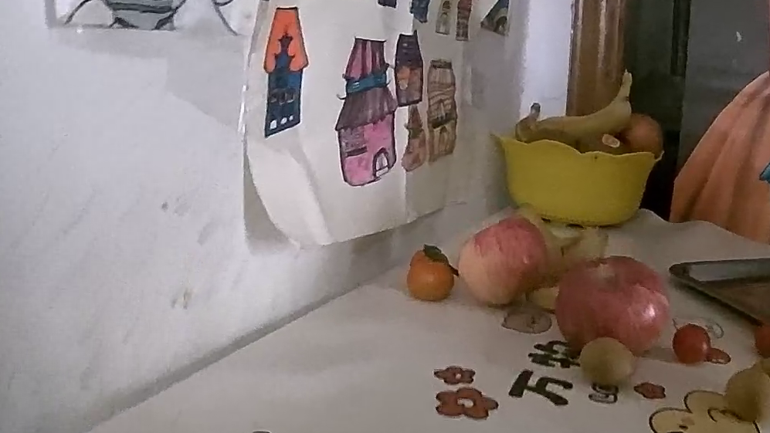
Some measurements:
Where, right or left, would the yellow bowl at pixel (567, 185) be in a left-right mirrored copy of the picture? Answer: left
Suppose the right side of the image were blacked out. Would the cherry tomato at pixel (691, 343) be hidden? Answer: yes
